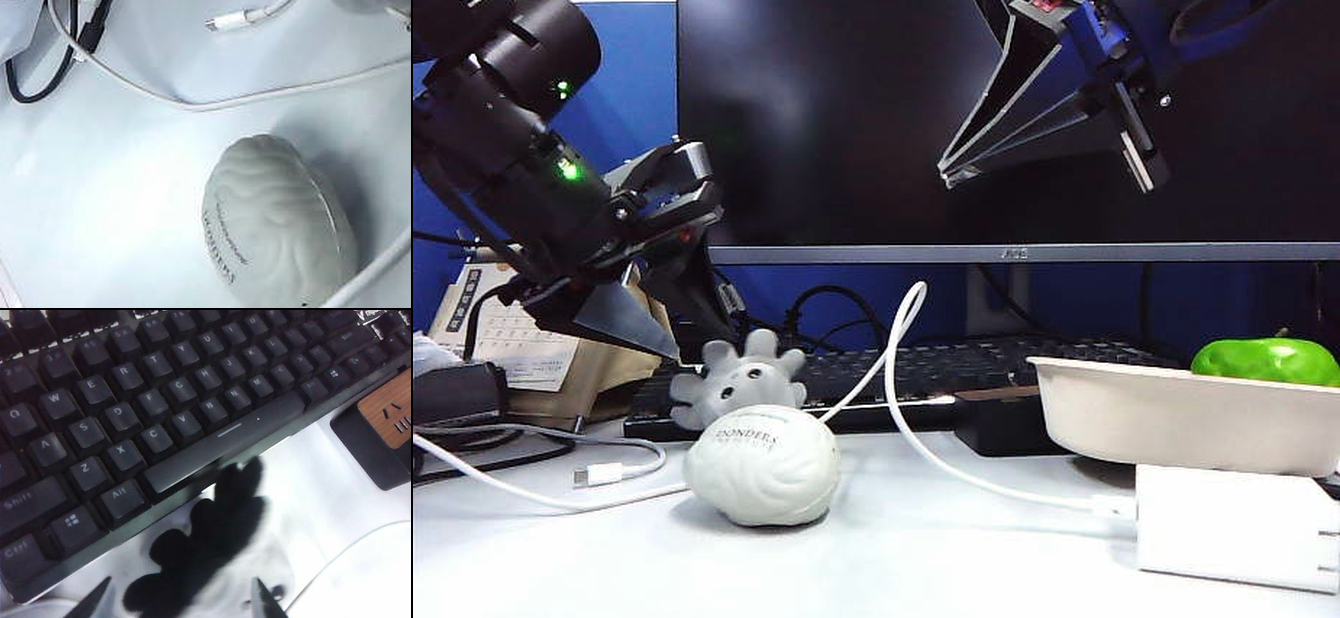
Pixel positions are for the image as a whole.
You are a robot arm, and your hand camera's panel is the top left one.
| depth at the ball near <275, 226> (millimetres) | 241 |
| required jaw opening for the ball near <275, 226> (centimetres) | 6.6 |
